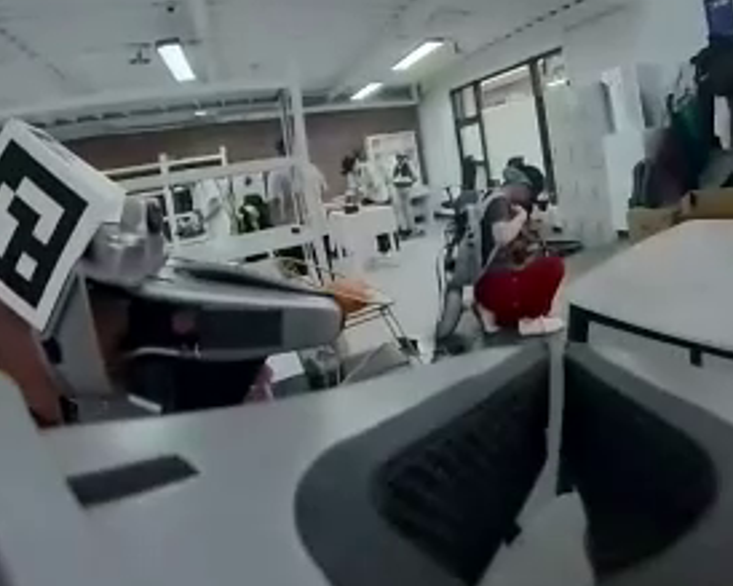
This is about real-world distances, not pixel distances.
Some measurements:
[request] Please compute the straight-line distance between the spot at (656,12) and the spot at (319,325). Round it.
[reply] About 4.3 m
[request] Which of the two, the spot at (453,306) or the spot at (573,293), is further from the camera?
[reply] The spot at (453,306)
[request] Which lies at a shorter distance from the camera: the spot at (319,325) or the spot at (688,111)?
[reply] The spot at (319,325)
